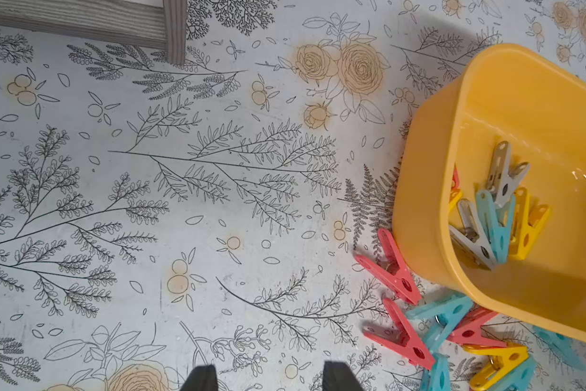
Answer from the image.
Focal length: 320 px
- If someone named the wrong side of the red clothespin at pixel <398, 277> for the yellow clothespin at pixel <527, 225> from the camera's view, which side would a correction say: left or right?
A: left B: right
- B
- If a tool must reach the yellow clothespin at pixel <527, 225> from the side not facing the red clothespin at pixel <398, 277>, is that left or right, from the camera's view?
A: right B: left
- A
